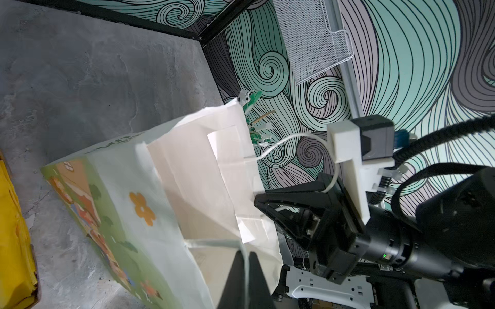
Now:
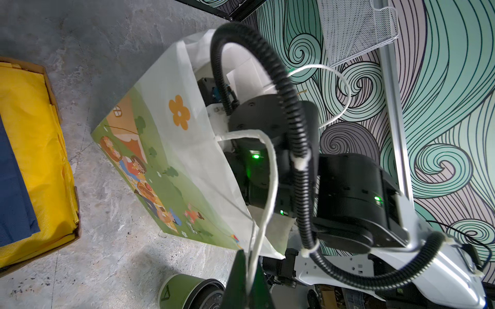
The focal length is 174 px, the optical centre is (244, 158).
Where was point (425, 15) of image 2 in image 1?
[375, 36]
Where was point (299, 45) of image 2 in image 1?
[268, 62]
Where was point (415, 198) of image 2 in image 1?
[385, 199]
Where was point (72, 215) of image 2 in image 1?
[29, 277]
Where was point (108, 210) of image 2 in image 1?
[74, 258]
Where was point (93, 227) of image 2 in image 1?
[57, 281]
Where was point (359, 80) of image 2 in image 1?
[325, 93]
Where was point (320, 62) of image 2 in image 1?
[289, 77]
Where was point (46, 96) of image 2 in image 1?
out of view
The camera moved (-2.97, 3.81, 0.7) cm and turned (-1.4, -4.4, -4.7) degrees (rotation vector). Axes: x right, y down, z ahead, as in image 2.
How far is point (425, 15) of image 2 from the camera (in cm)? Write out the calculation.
Match in image 1: (375, 36)
Lens distortion: small, but non-square pixels can throw off triangulation
Estimated depth ~ 42.8 cm
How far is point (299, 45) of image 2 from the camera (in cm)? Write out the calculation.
Match in image 1: (268, 62)
Lens distortion: small, but non-square pixels can throw off triangulation
Estimated depth ~ 59.7 cm
